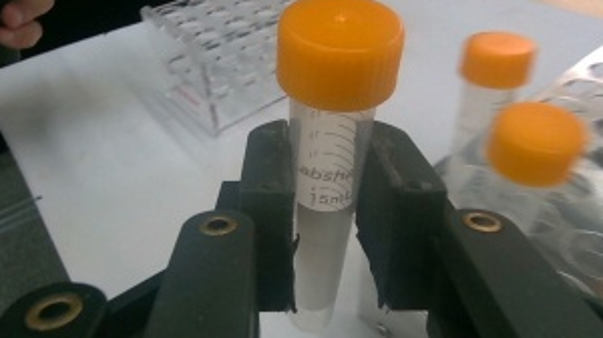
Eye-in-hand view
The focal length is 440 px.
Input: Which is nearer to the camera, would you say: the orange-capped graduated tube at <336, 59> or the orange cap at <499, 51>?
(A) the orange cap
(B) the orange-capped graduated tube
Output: (B) the orange-capped graduated tube
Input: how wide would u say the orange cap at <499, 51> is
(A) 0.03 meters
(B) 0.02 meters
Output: (B) 0.02 meters
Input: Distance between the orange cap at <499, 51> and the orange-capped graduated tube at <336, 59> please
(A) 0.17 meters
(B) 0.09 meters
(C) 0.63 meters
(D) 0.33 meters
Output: (B) 0.09 meters
